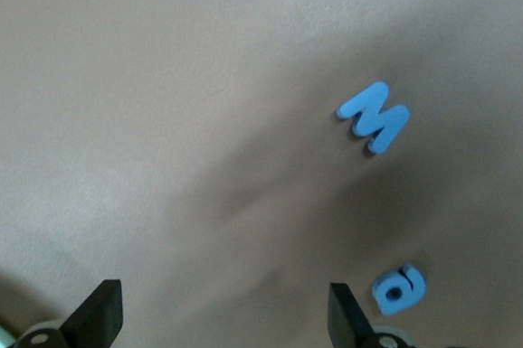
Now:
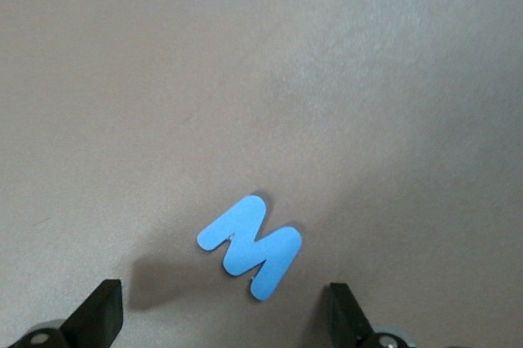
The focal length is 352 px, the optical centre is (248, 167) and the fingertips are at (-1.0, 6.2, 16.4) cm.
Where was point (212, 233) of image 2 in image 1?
[349, 108]
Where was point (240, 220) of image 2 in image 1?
[370, 98]
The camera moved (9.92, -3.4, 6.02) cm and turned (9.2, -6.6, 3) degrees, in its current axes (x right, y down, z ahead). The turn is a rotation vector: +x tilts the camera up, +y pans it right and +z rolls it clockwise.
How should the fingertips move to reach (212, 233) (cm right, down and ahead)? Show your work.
Match in image 1: (349, 108)
Lens distortion: small
Without the rotation = (349, 108) rotated by (-9.2, 6.6, -3) degrees = (391, 157)
Parallax in x = 391 - 212 = 179 px
Pixels from centre = 391 - 248 = 143 px
Depth = (focal length * move right - pixels from centre * move ahead) / parallax = (352 * 9.92 - 143 * 6.02) / 179 = (3491.84 - 860.86) / 179 = 2630.98 / 179 = 14.7 cm
Right of the camera = (x - centre x) * depth / focal length = (212 - 248) * 14.7 / 352 = -1.5 cm
Down from the camera = (y - centre y) * depth / focal length = (233 - 167) * 14.7 / 352 = 2.8 cm
From the fingertips = (right, down, depth) - fingertips = (-1.5, 2.8, 14.7) - (-1.0, 6.2, 16.4) = (-0.5, -3.4, -1.7) cm
Between the fingers? no
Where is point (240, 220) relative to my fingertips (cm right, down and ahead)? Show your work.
Match in image 1: (370, 98)
Lens distortion: small
Without the rotation = (370, 98) rotated by (-9.2, 6.6, -3) degrees = (412, 146)
Parallax in x = 412 - 240 = 172 px
Pixels from centre = 412 - 248 = 164 px
Depth = (focal length * move right - pixels from centre * move ahead) / parallax = (352 * 9.92 - 164 * 6.02) / 172 = (3491.84 - 987.28) / 172 = 2504.56 / 172 = 14.6 cm
Right of the camera = (x - centre x) * depth / focal length = (240 - 248) * 14.6 / 352 = -0.3 cm
Down from the camera = (y - centre y) * depth / focal length = (220 - 167) * 14.6 / 352 = 2.2 cm
From the fingertips = (right, down, depth) - fingertips = (-0.3, 2.2, 14.6) - (-1.0, 6.2, 16.4) = (0.7, -4.0, -1.8) cm
Between the fingers? no
